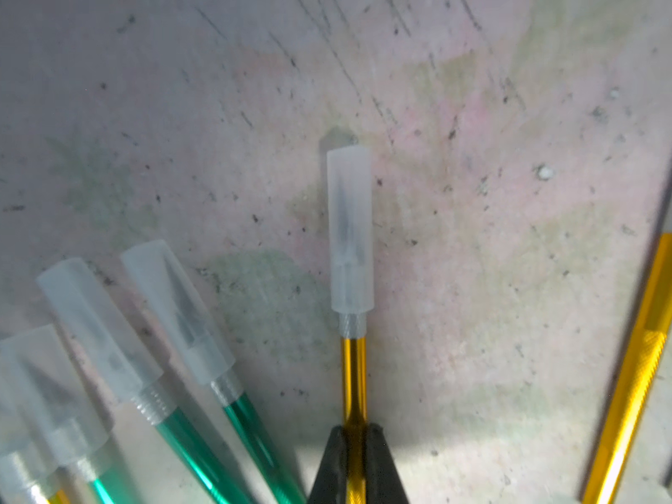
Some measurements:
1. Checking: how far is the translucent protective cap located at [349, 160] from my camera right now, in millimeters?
76 mm
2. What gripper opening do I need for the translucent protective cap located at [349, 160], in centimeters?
1.2 cm
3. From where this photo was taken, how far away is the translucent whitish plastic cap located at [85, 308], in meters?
0.085 m
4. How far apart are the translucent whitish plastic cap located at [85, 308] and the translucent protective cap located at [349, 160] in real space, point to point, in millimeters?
88 mm
